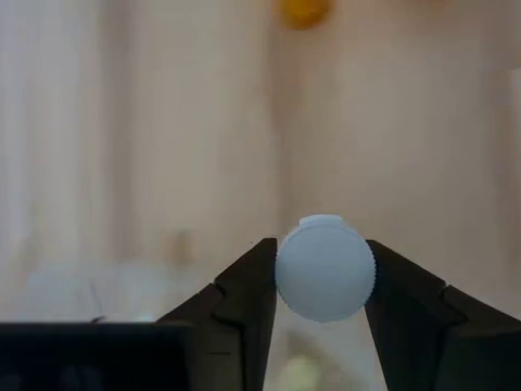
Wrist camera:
[request] Would a ruler show the white cap as wider than 43 millimeters? Write 1 for yes and 0 for no.
[reply] 0
[request] What's the distance to the white cap from the camera position?
[reply] approximately 93 millimeters
